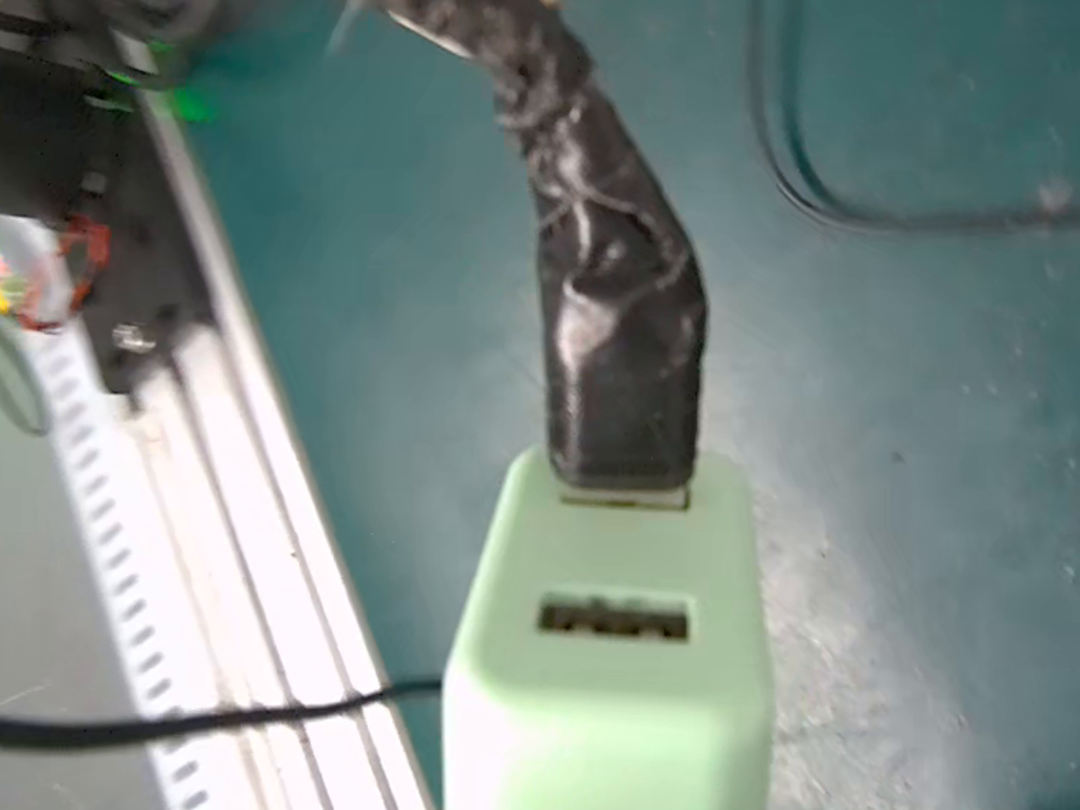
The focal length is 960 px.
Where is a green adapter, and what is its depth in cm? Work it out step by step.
Pixel: (610, 688)
Opposite edges: (443, 777), (766, 791)
Apparent size = sqrt((766 - 443)**2 + (791 - 777)**2) = 323 px
Actual size ~ 2.5 cm
Distance = focal length * actual size / apparent size = 960 * 2.5 / 323 = 7.4 cm
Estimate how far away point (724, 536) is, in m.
0.087
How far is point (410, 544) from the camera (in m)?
0.338
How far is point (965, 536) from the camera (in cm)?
25.1
